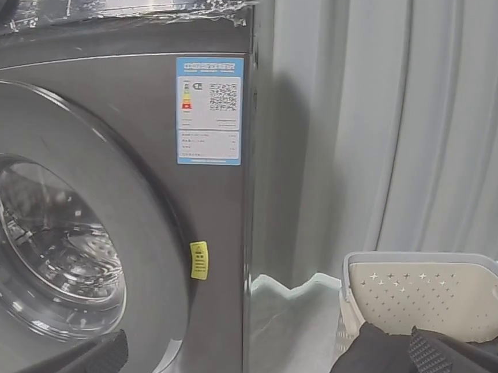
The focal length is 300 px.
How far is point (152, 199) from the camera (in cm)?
28.9
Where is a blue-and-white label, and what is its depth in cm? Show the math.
Location: (210, 112)
Endpoints: (207, 165), (210, 56)
Apparent span = √((210 - 207)² + (165 - 56)²) = 109 px
Physical span ≈ 11.2 cm
Depth = focal length × physical span / apparent span = 300 × 11.2 / 109 = 30.8 cm
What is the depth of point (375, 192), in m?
0.91
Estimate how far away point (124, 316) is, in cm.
36.0
